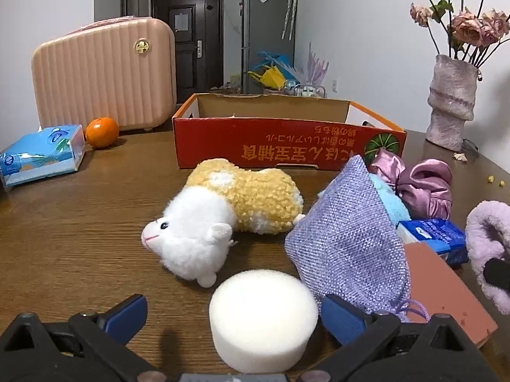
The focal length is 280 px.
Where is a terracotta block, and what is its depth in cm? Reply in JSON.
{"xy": [443, 296], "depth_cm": 14.5}
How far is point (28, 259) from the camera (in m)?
0.218
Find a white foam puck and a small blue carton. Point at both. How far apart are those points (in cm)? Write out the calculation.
White foam puck: pixel (262, 335), depth ≈ 13.3 cm
Small blue carton: pixel (436, 232), depth ≈ 21.3 cm
Difference across the image ≈ 18.0 cm
Depth difference = 21.3 - 13.3 = 8.0 cm
Distance = √(difference across the image² + depth difference²) = √(18.0² + 8.0²) = 19.7 cm
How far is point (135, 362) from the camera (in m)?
0.066
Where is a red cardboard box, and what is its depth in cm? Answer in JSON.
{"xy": [289, 145], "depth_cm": 35.2}
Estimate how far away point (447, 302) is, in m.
0.140
